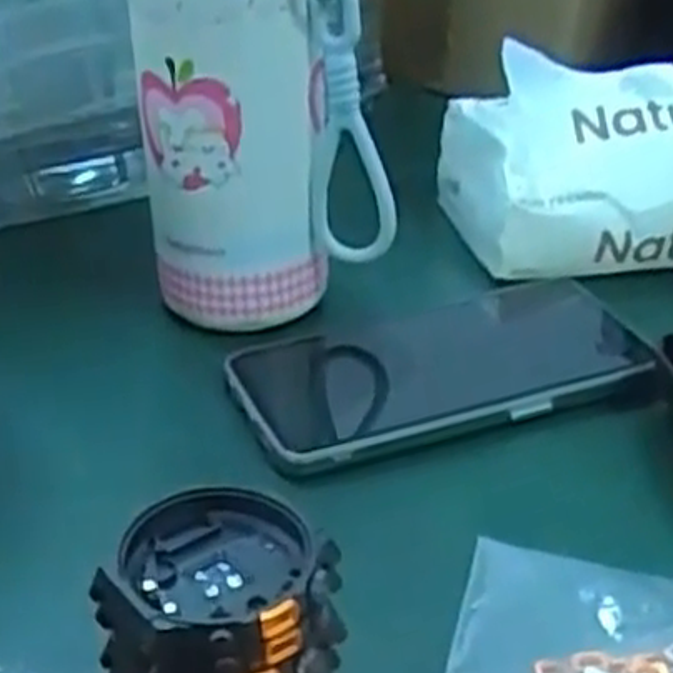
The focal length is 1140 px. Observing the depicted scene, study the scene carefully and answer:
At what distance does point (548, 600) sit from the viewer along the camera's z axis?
34.0 centimetres

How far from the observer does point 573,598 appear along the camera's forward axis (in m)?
0.338

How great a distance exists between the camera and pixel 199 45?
1.361 ft

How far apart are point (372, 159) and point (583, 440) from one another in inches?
5.31

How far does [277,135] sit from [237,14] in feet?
0.175

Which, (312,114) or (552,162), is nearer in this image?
(312,114)

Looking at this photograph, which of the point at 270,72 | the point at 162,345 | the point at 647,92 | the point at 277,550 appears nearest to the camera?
the point at 277,550

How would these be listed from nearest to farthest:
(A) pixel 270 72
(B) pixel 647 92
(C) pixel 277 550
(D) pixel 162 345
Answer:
(C) pixel 277 550 < (A) pixel 270 72 < (D) pixel 162 345 < (B) pixel 647 92

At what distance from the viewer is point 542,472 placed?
42.7cm

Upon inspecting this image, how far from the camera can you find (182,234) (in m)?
0.460

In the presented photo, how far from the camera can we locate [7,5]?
1.669 ft

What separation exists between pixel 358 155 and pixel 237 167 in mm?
47

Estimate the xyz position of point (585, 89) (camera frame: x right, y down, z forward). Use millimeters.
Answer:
(116, -115, 553)

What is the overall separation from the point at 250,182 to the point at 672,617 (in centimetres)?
22.5

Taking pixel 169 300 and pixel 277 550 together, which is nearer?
pixel 277 550

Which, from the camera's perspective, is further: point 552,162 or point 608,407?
point 552,162

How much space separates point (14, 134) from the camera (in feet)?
1.726

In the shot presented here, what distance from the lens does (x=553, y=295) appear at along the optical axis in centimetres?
52.1

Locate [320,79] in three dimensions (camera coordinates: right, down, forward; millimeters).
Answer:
(-7, -98, 441)

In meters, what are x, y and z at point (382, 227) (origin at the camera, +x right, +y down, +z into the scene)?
(0.018, -0.044, 0.464)

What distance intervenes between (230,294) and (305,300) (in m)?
0.034

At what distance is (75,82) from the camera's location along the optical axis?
1.680ft

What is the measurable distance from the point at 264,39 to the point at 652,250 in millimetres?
206
